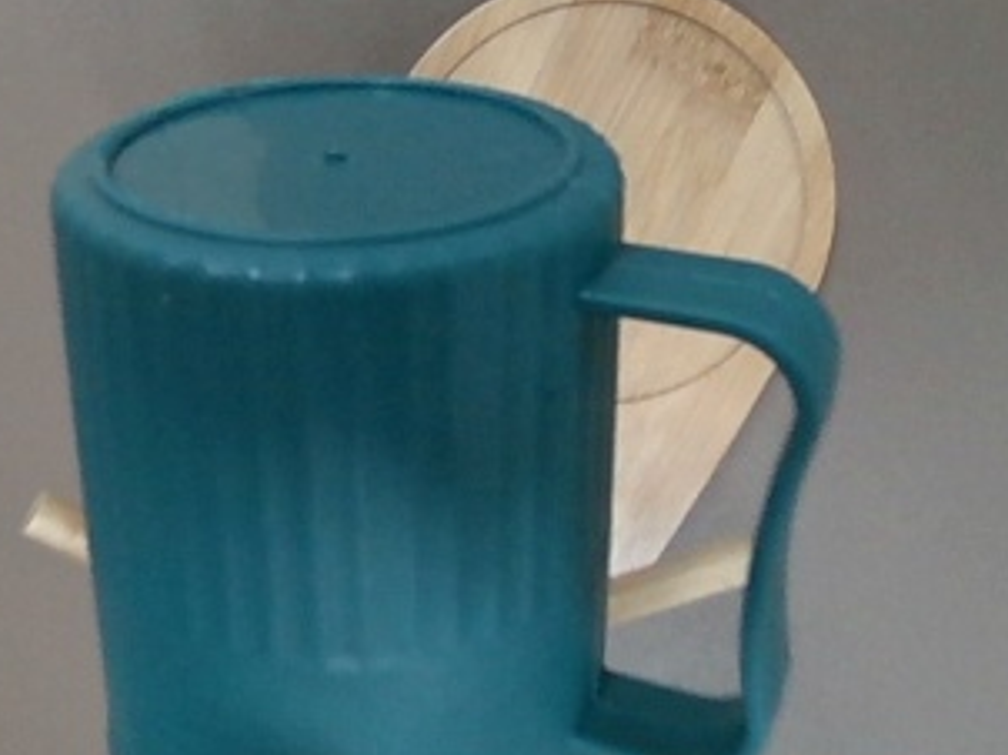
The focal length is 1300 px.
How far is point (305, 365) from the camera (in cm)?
15.2
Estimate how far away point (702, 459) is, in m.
0.39
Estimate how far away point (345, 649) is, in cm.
16.6
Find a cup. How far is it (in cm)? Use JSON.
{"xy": [348, 295], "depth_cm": 14.8}
